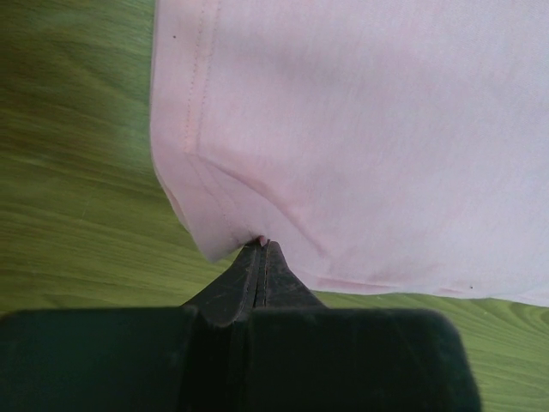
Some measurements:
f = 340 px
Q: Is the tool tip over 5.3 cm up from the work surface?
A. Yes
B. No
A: B
